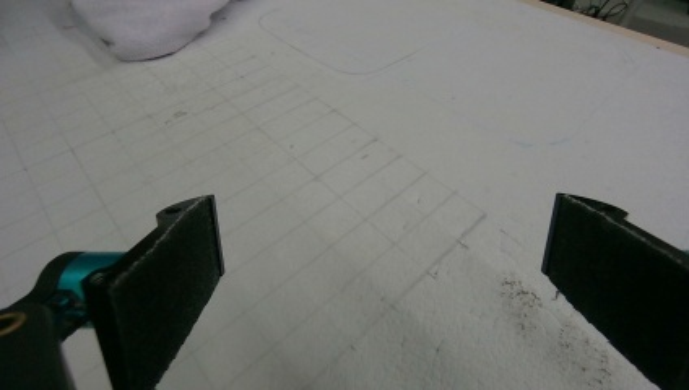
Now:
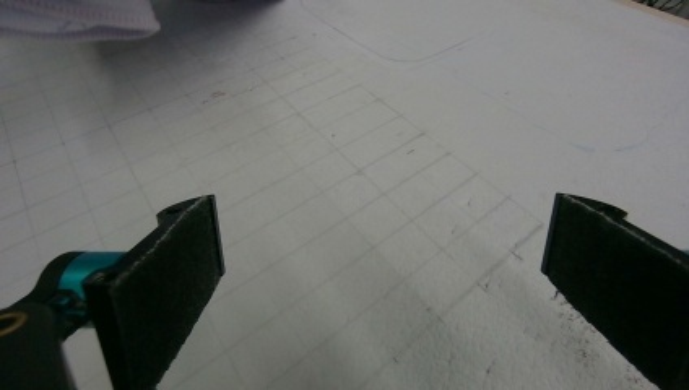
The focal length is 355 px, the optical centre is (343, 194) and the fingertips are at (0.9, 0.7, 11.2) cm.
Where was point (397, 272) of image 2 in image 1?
[353, 267]
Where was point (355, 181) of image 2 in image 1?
[312, 187]
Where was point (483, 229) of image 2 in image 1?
[432, 223]
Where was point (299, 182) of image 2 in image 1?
[260, 192]
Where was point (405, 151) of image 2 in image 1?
[359, 157]
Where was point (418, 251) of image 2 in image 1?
[372, 246]
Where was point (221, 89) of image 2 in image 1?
[183, 109]
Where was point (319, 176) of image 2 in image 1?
[278, 184]
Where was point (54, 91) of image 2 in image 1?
[14, 121]
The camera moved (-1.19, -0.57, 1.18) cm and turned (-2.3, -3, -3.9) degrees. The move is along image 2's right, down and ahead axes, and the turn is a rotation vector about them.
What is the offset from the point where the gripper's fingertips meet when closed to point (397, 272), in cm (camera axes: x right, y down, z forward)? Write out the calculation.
Match in image 1: (353, 267)
Lens distortion: small
Without the rotation = (353, 267) rotated by (2.3, 3, 3.9) degrees = (367, 254)
Disparity in x = 367 - 397 = -30 px
Pixels from centre = 367 - 343 = 24 px
Depth = (focal length × move right - pixels from centre × move ahead) / disparity = (355 × (-1.19) - 24 × 1.18) / (-30) = (-422.45 - 28.32) / (-30) = -450.77 / (-30) = 15.0 cm
Right of the camera = (x - centre x) × depth / focal length = (397 - 343) × 15.0 / 355 = 2.3 cm
Down from the camera = (y - centre y) × depth / focal length = (272 - 194) × 15.0 / 355 = 3.3 cm
From the fingertips = (right, down, depth) - fingertips = (2.3, 3.3, 15.0) - (0.9, 0.7, 11.2) = (1.4, 2.6, 3.8) cm
Between the fingers? no
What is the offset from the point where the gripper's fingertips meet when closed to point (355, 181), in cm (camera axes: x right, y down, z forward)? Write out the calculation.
Match in image 1: (312, 187)
Lens distortion: small
Without the rotation = (312, 187) rotated by (2.3, 3, 3.9) degrees = (332, 171)
Disparity in x = 332 - 355 = -23 px
Pixels from centre = 332 - 343 = -11 px
Depth = (focal length × move right - pixels from centre × move ahead) / disparity = (355 × (-1.19) - (-11) × 1.18) / (-23) = (-422.45 - (-12.98)) / (-23) = -409.47 / (-23) = 17.8 cm
Right of the camera = (x - centre x) × depth / focal length = (355 - 343) × 17.8 / 355 = 0.6 cm
Down from the camera = (y - centre y) × depth / focal length = (181 - 194) × 17.8 / 355 = -0.7 cm
From the fingertips = (right, down, depth) - fingertips = (0.6, -0.7, 17.8) - (0.9, 0.7, 11.2) = (-0.3, -1.4, 6.6) cm
Between the fingers? no
